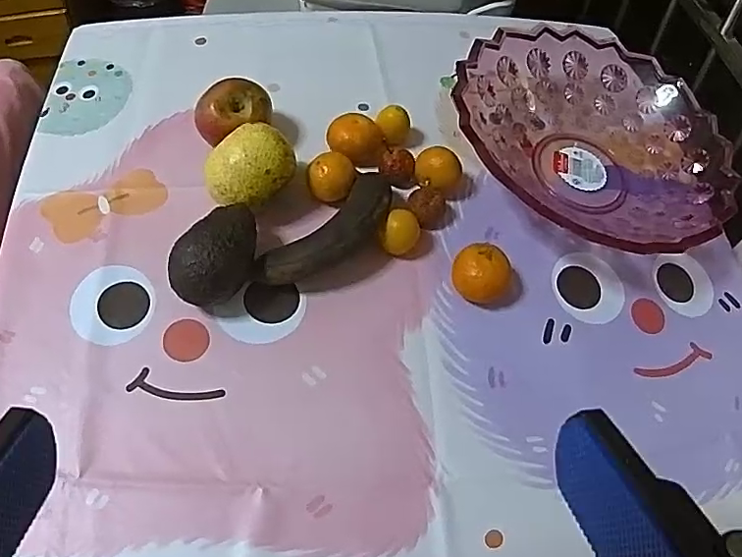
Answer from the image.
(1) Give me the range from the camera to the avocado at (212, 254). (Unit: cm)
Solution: Depth: 40.9 centimeters.
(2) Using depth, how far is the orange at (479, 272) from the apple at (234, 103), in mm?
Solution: That's roughly 241 millimeters.
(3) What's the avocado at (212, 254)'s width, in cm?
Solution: Around 7.4 centimeters, I'd say.
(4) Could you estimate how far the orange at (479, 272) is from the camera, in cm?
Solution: Its depth is about 42.6 centimeters.
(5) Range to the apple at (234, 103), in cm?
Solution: 49.6 centimeters from the camera.
